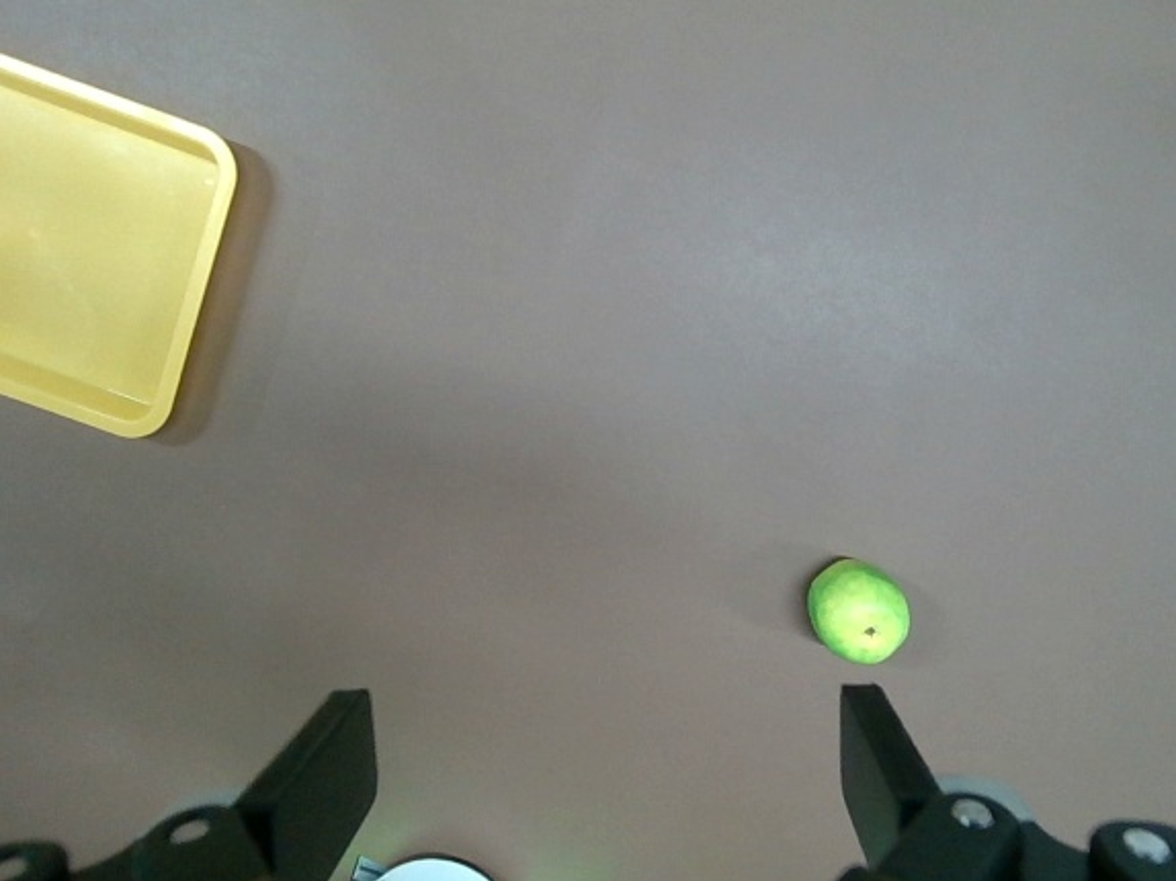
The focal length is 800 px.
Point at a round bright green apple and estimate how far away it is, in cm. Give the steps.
Position in the image: (857, 605)
Endpoints: (819, 573), (896, 650)
Span in pixels = sqrt((896 - 819)**2 + (650 - 573)**2) = 109 px
Physical span ~ 8.3 cm
Depth = focal length * physical span / span in pixels = 800 * 8.3 / 109 = 60.9 cm
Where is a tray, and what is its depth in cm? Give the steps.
Position in the image: (115, 189)
Endpoints: (37, 406), (124, 98)
Span in pixels = sqrt((124 - 37)**2 + (406 - 98)**2) = 320 px
Physical span ~ 26.7 cm
Depth = focal length * physical span / span in pixels = 800 * 26.7 / 320 = 66.8 cm
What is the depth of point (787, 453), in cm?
67.1
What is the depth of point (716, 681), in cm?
69.5
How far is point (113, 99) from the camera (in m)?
0.64
